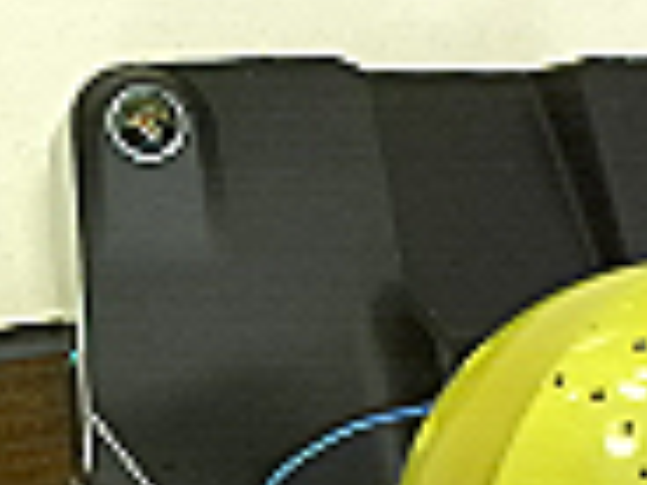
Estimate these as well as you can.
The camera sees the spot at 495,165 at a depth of 567 millimetres.
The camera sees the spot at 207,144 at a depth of 457 millimetres.
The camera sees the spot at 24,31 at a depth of 687 millimetres.
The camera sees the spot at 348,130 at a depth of 488 millimetres.
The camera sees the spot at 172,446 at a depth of 388 millimetres.
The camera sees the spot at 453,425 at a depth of 142 millimetres.
